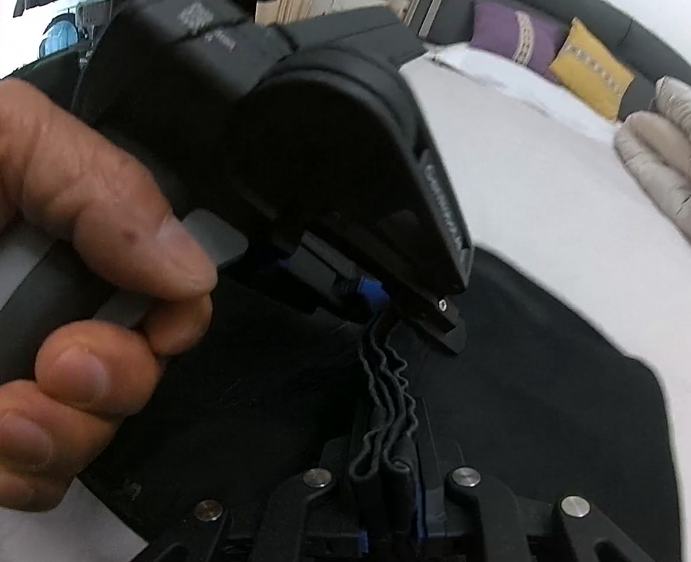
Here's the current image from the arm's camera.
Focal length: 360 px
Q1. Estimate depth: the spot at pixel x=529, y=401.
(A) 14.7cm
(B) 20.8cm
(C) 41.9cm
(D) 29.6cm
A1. A

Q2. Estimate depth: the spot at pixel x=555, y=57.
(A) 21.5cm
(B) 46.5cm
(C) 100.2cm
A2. C

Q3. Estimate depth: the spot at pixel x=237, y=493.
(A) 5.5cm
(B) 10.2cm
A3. B

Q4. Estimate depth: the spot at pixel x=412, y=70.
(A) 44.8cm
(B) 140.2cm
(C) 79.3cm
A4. C

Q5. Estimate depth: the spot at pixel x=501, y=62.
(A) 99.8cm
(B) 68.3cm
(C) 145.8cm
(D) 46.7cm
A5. A

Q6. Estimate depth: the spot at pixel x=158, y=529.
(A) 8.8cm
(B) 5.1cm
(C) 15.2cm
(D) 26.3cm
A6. A

